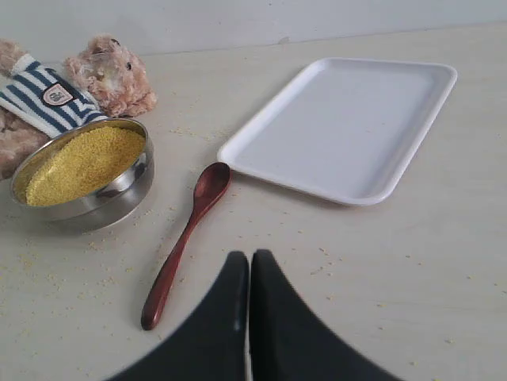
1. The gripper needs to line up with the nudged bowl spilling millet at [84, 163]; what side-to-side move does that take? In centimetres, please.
17.7 cm left, more or less.
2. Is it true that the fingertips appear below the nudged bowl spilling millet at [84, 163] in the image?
Yes.
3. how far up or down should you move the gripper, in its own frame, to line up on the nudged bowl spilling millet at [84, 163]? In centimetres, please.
Move the gripper 6.6 cm down.
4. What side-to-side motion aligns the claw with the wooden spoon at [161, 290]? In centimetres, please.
Around 7.0 cm left.
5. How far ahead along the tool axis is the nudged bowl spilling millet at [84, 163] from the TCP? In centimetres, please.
Still 30.3 cm.
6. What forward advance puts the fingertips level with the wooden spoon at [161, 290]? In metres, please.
I'd say 0.162 m.
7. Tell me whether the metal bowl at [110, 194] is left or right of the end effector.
Left, that's it.
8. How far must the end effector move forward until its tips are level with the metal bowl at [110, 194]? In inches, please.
Still 8.8 in.
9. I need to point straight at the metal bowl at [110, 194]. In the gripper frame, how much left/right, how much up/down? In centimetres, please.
Go 12.4 cm left and 6.9 cm down.
